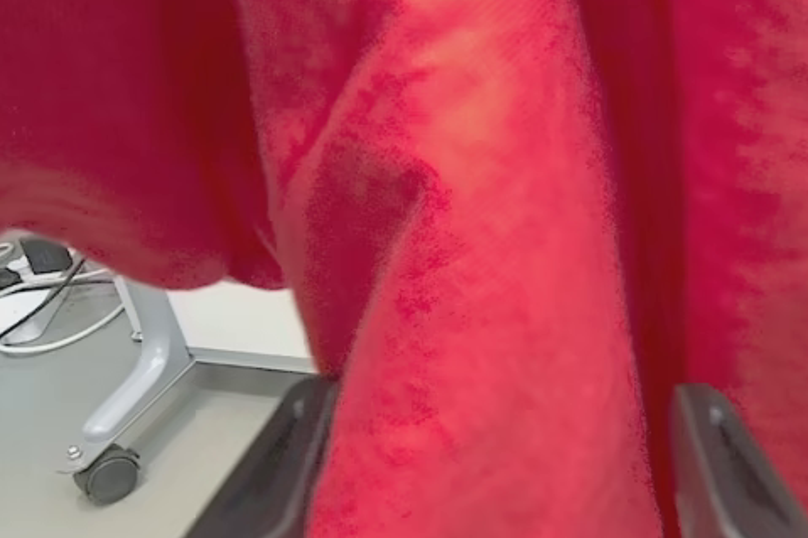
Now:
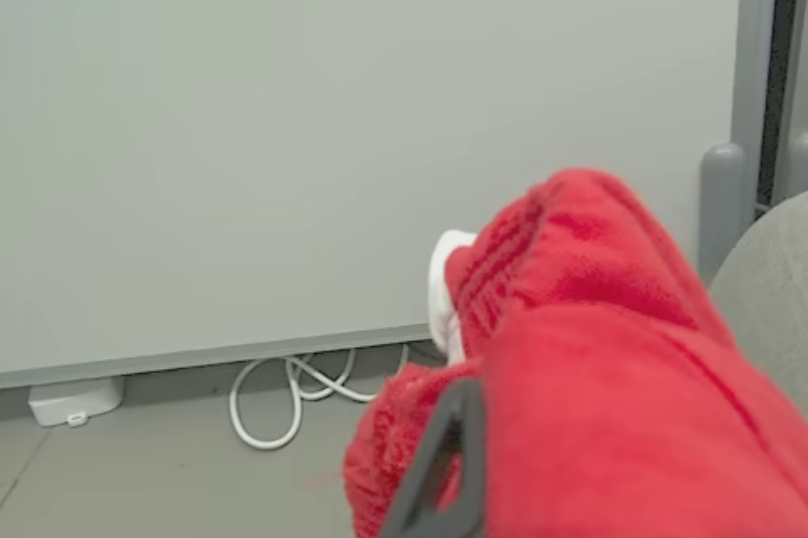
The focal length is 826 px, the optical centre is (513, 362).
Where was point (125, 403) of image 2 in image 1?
hidden
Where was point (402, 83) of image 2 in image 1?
hidden
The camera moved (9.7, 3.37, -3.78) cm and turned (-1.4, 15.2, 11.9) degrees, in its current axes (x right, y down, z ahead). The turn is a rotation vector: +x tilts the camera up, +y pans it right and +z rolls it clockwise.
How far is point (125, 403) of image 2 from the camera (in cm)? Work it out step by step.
In image 1: hidden, so can't triangulate
Depth ≈ 93.7 cm
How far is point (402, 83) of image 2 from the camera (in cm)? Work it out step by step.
In image 1: hidden, so can't triangulate
Depth ≈ 70.4 cm
